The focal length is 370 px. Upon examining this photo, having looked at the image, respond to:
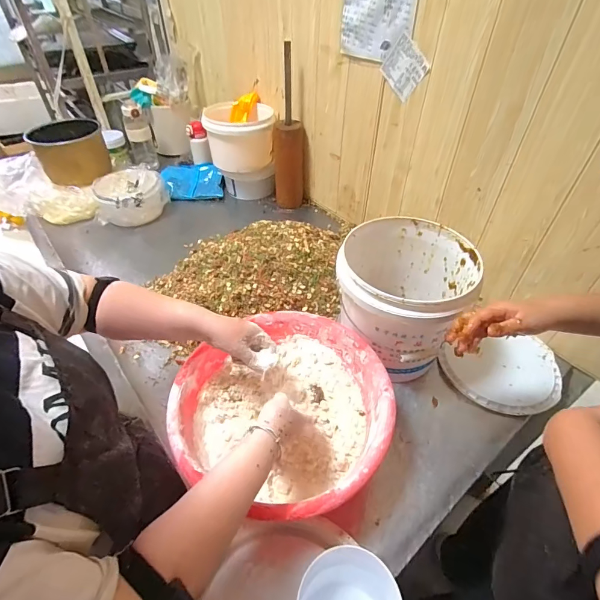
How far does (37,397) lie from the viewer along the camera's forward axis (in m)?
0.400

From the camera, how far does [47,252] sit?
3.566 feet

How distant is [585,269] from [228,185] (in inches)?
43.25

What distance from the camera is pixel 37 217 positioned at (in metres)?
1.218

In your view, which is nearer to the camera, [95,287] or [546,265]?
[95,287]

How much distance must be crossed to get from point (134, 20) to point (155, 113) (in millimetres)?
431

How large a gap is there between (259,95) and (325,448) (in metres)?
1.119

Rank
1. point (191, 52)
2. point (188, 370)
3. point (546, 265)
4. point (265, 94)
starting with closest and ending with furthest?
1. point (188, 370)
2. point (546, 265)
3. point (265, 94)
4. point (191, 52)

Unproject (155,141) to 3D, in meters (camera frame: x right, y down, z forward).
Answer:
(-0.566, -0.623, 1.442)

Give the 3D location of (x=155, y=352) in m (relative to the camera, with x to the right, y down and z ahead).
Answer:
(-0.336, 0.122, 0.852)

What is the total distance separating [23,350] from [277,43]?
1.068 m

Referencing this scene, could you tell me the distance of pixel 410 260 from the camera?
2.727ft

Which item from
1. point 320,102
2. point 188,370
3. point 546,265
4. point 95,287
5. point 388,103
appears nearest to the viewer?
point 95,287

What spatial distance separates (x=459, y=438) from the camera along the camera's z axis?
0.707 meters

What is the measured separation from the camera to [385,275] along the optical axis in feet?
2.867

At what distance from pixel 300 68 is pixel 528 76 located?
0.617 metres

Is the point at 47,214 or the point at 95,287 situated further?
the point at 47,214

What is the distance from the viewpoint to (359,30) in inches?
33.09

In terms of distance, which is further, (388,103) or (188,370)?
(388,103)

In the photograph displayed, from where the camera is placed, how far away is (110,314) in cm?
58.0

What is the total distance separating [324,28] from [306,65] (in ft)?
0.358

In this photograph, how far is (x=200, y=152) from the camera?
4.474ft

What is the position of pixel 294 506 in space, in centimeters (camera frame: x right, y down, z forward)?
(-0.7, 27.9, 49.5)
